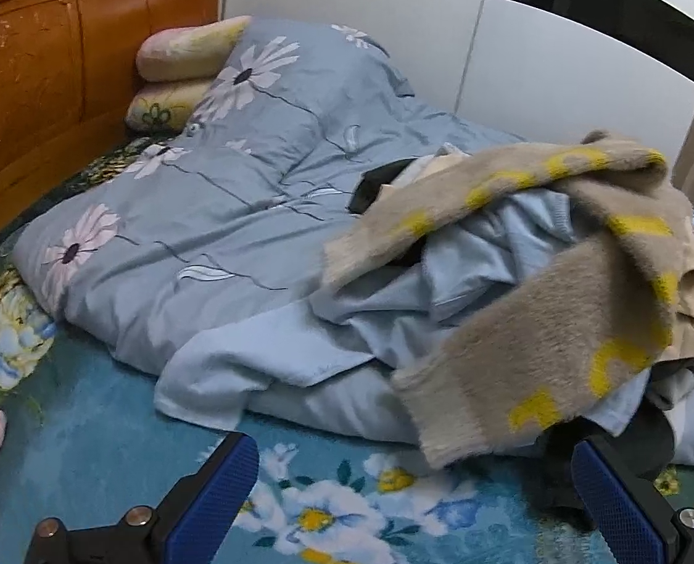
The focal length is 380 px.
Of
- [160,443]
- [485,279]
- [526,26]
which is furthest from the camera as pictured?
[526,26]

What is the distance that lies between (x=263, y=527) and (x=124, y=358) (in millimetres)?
217

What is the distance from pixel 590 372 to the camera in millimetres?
209

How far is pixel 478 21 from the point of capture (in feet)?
3.691

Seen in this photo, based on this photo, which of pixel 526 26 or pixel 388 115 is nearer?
pixel 388 115

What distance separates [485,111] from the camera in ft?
4.359

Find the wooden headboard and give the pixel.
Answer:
(23,75)

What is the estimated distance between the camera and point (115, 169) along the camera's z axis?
2.423 feet

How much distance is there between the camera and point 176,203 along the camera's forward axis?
45.7cm

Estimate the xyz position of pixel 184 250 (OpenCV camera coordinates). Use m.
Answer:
(-0.186, -0.039, 0.402)

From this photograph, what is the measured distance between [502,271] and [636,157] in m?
0.144

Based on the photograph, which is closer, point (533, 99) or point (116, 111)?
point (116, 111)

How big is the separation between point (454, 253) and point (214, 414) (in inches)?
9.58

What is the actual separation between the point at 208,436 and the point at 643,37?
1.830m

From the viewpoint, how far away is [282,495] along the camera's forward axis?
26.4 cm

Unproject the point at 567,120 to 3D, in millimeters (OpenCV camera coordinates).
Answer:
(844, -681, 1234)

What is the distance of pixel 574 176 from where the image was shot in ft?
0.773

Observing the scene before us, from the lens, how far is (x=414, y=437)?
29.0 centimetres
